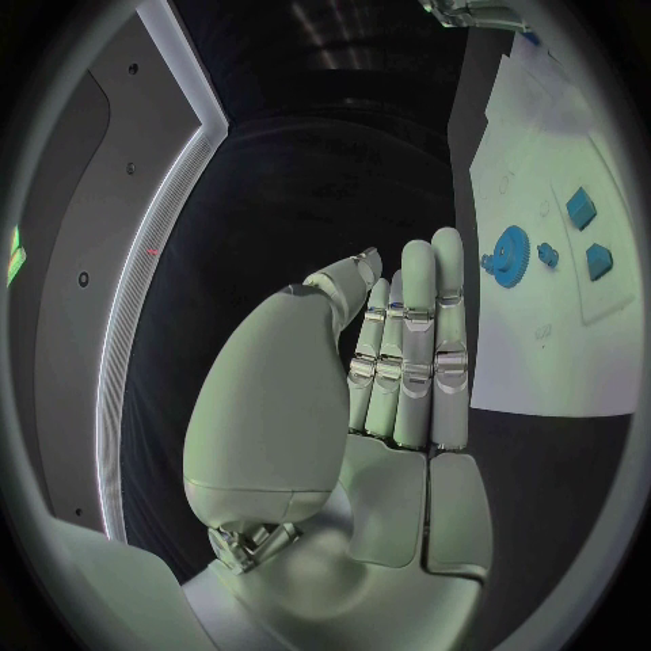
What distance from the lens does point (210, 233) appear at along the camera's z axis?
0.84 meters

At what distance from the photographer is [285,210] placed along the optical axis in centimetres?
79.0

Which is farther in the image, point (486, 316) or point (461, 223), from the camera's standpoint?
point (461, 223)

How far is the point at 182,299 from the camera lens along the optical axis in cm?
80.7

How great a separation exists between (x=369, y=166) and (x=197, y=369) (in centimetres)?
113.1

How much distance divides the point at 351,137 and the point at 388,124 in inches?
9.43

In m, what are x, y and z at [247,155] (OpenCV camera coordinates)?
(-0.505, -0.860, 0.912)

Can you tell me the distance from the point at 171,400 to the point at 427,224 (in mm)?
1404

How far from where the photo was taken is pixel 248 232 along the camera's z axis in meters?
0.80

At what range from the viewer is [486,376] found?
0.20 meters

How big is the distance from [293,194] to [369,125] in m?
0.57

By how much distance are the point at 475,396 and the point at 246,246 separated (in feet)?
3.00

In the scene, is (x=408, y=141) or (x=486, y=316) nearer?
(x=486, y=316)

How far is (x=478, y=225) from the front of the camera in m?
0.25

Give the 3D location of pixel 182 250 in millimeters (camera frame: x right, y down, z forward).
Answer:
(-863, -363, 866)

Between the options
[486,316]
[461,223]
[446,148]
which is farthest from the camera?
[446,148]

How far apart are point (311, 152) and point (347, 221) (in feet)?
1.44

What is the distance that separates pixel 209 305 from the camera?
2.534 ft

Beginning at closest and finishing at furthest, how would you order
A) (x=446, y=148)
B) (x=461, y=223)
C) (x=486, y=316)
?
(x=486, y=316), (x=461, y=223), (x=446, y=148)

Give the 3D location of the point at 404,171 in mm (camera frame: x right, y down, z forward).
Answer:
(370, -602, 737)

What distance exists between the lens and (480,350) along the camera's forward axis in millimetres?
222

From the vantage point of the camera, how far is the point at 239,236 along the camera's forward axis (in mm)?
808

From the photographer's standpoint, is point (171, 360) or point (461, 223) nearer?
point (461, 223)
